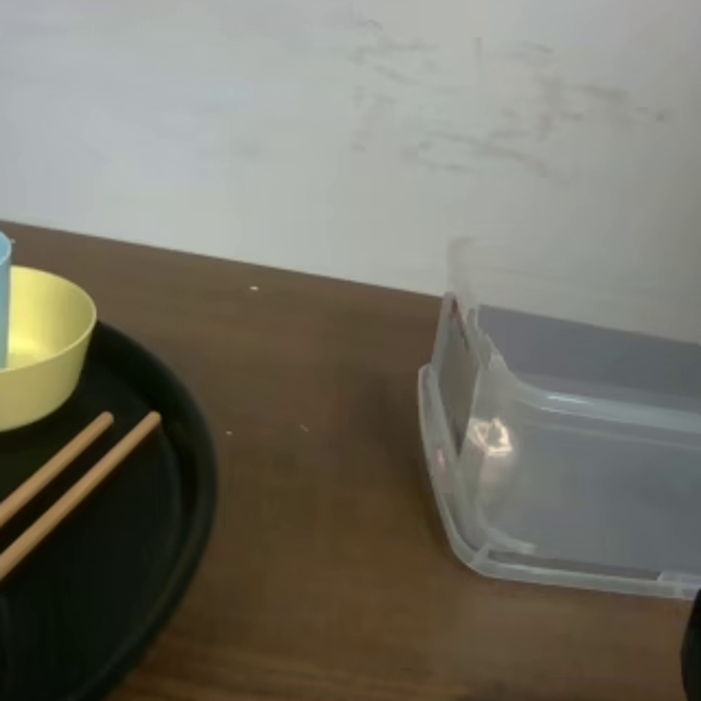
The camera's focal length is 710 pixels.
Q1. Give the straight-line distance between the tray at <93, 592> and the tool tip. Give it in millimetres.
A1. 227 mm.

Q2. Which way should the end effector shift to line up with the bowl at <53, 307>, left or right?
A2. Left.

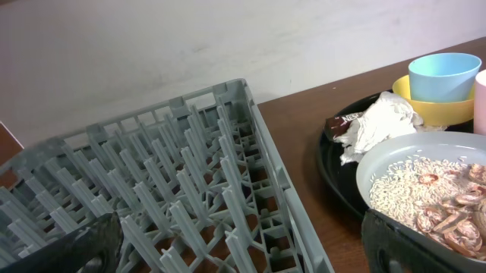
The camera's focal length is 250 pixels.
Q3. Give the straight-line distance between the round black tray at <338, 174> and the tool tip. Give it in millimetres.
A3. 270 mm.

Q4. Which way should the end effector shift to line up with the yellow bowl at <446, 114>, left or right?
A4. Right.

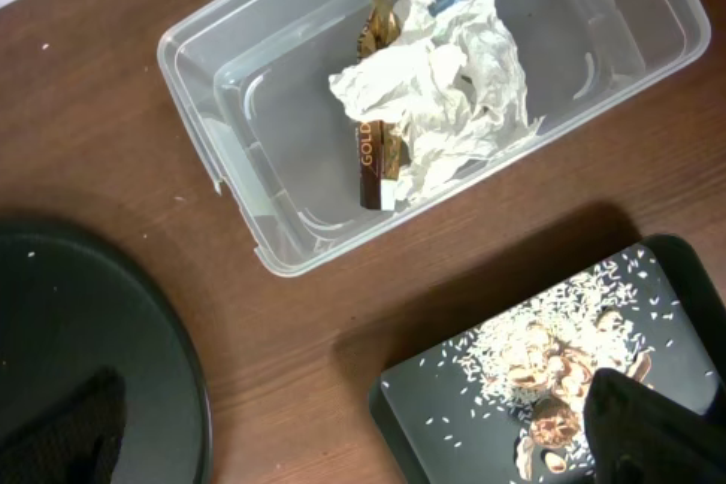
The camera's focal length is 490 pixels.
Q5. Give the straight-line distance between the black tray at <704, 374> and the tool tip. Give it in millimetres.
A5. 415 mm.

